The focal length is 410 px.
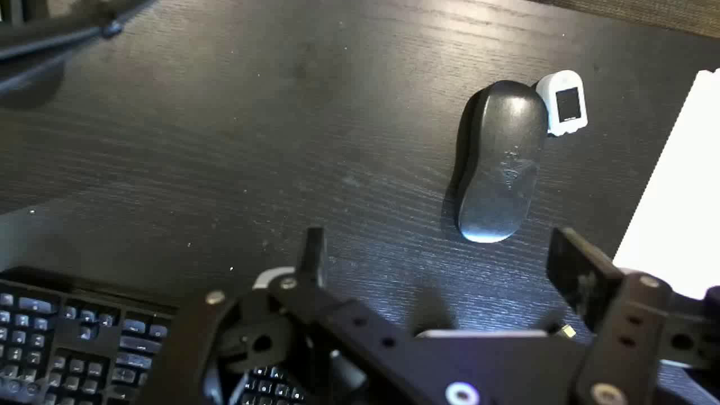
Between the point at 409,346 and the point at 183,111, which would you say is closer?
the point at 409,346

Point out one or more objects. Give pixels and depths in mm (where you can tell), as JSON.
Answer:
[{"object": "small grey-white gadget", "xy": [565, 107], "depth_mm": 416}, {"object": "keyboard", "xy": [84, 349], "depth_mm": 452}, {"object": "dark desk", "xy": [253, 168], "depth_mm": 450}, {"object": "black glasses case", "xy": [503, 162]}]

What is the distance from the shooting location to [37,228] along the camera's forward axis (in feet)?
1.484

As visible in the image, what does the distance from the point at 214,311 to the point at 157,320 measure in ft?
1.355

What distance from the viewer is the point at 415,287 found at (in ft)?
1.603

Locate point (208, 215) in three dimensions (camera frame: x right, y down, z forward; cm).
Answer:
(-17.1, 1.3, 45.9)

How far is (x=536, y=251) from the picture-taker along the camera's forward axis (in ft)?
1.593

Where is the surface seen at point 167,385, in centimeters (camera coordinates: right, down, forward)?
(-3.7, 3.5, 7.9)

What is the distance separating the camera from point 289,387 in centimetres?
46.8

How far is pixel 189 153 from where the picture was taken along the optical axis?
0.444 m

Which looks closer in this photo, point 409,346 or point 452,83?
point 409,346

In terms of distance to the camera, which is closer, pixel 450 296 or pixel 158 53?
pixel 158 53

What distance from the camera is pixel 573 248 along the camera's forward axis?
14.3 cm

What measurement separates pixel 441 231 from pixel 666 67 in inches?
11.79

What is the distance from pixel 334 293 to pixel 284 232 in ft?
0.307

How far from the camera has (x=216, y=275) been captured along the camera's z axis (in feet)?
1.554

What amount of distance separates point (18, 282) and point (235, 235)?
0.225 metres

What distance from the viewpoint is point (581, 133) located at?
458 mm
